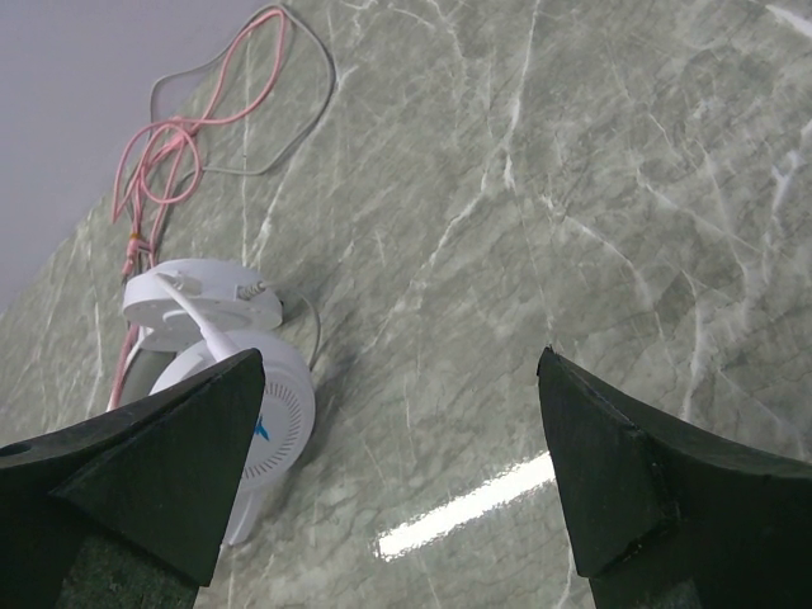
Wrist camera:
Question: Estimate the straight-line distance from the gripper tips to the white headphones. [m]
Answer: Around 0.19 metres, I'd say.

